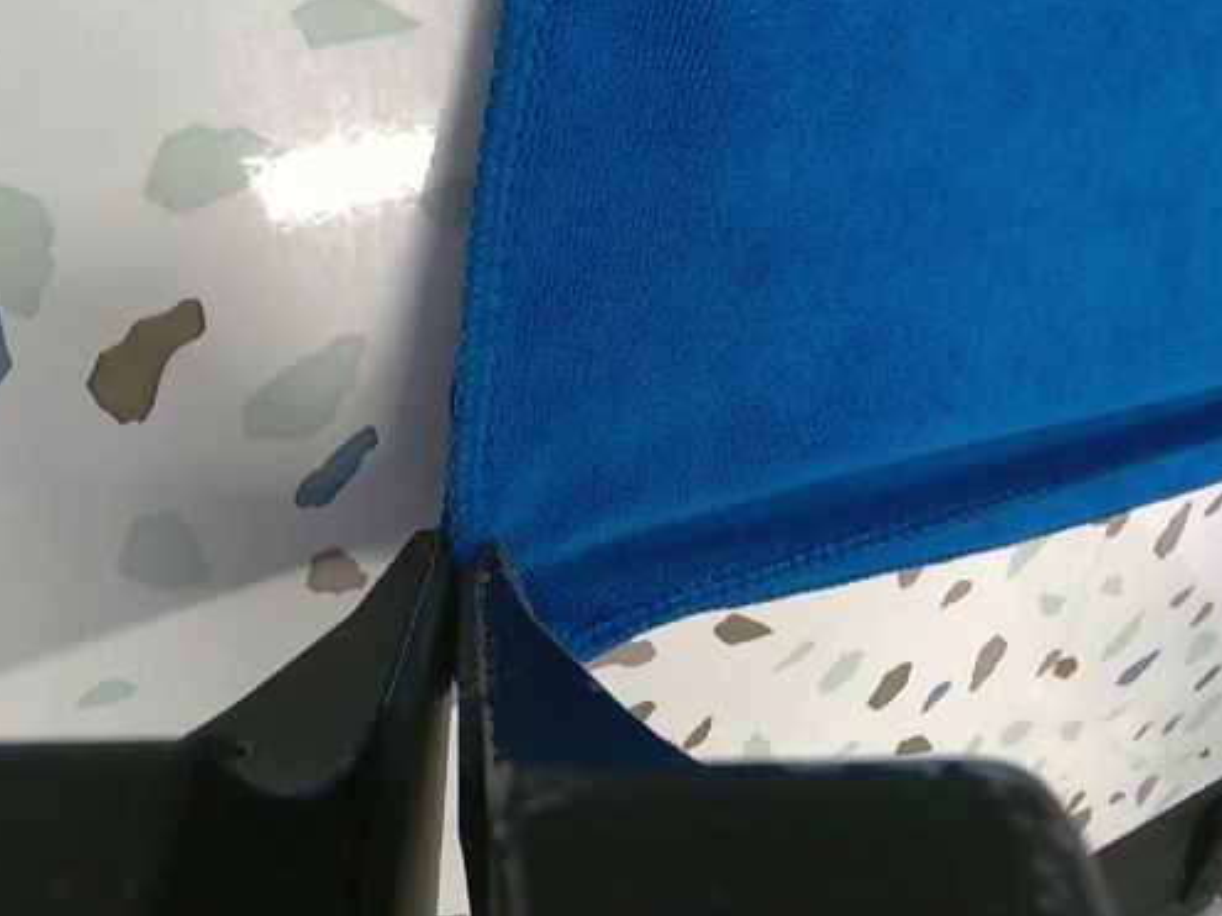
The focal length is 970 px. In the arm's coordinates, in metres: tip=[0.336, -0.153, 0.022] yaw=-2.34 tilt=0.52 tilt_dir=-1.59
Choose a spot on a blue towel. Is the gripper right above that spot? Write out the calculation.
Blue towel: pixel (880, 198)
Going straight down, the gripper lands at: (430, 509)
Offset right in the image ~ 0.081 m
Offset up in the image ~ 0.044 m
Image right, in the arm's axes = (cos(yaw), sin(yaw)) = (cos(-2.34), sin(-2.34)) = (-0.696, -0.718)
Image up, in the arm's axes = (-sin(yaw), cos(yaw)) = (0.718, -0.696)
Move = offset right * image right + offset up * image up = 0.081 * (-0.696, -0.718) + 0.044 * (0.718, -0.696) = (-0.025, -0.089) m
New position = tip + move = (0.336, -0.153) + (-0.025, -0.089) = (0.311, -0.242) m
Distance to move = sqrt((-0.025)**2 + (-0.089)**2) = 0.092 m
Lined up (within 0.02 m)? 0.092 >= 0.02, so no
